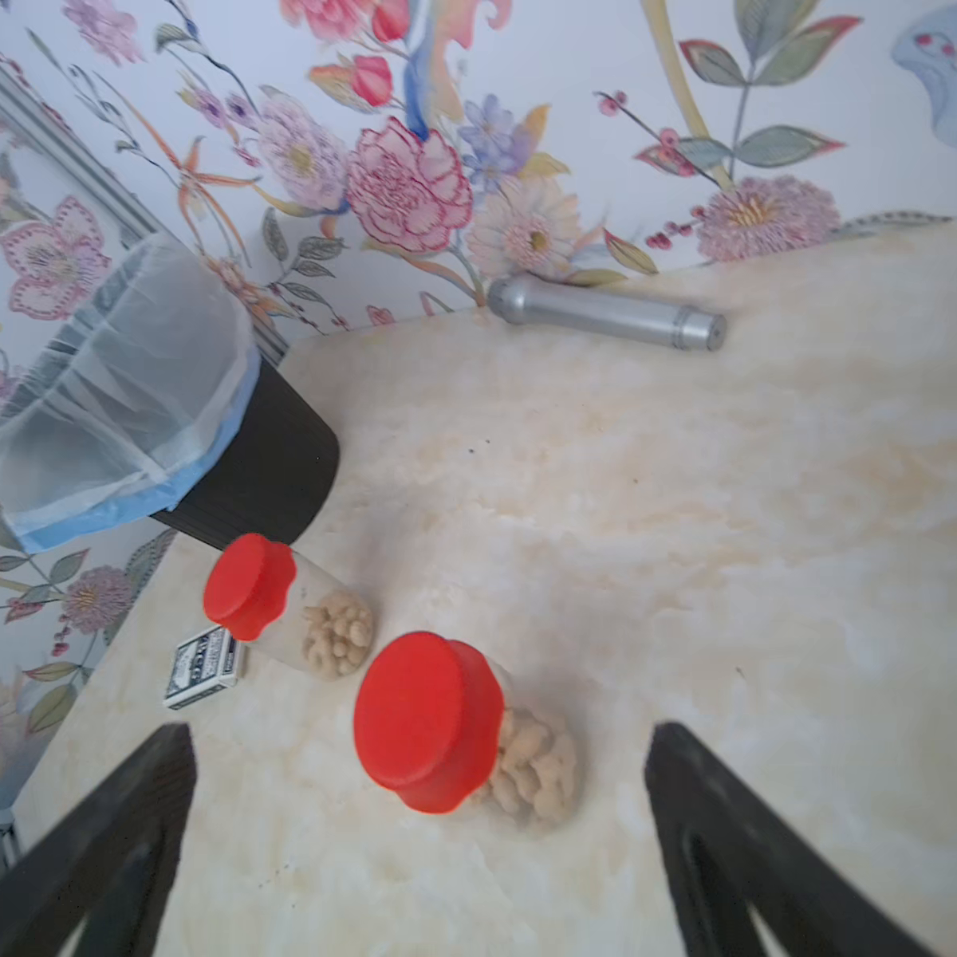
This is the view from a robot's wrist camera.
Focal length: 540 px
Per the wrist feed, pointing the jaws at the moldy peanuts at 534,770 needs a move down.
The left/right displacement of the moldy peanuts at 534,770 relative to the tool tip is 2.4 inches right.
The forward distance from the fingertips along the tool axis to the moldy peanuts at 534,770 is 5.1 inches.
